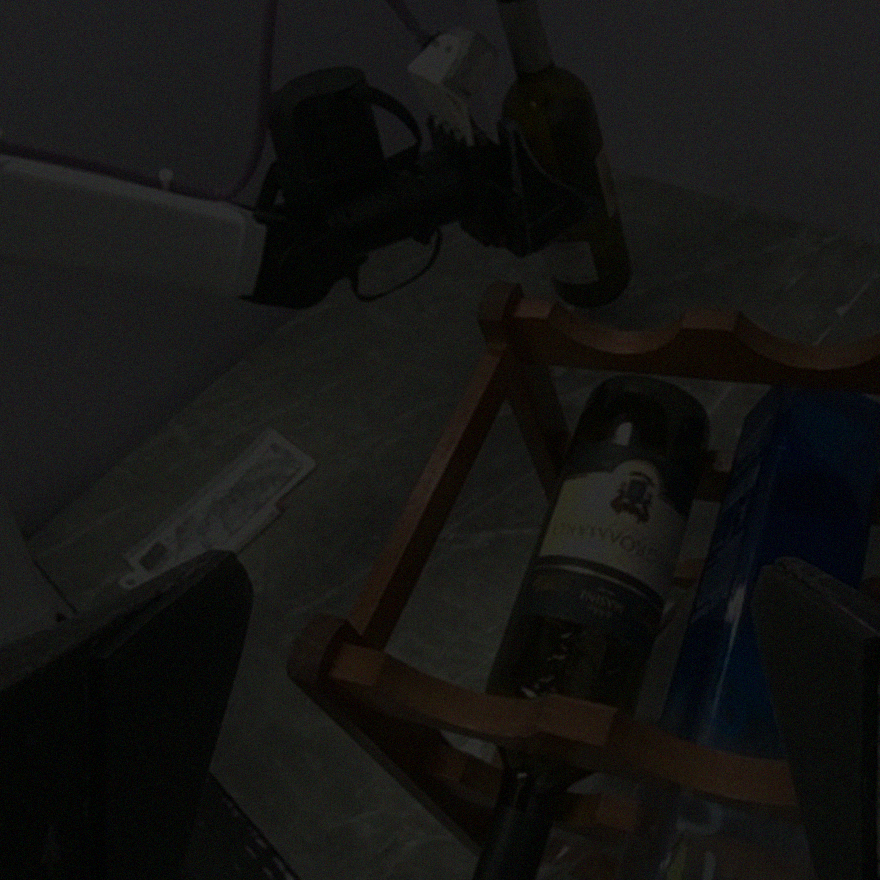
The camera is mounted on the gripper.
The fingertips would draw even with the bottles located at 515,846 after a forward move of 0.04 meters.
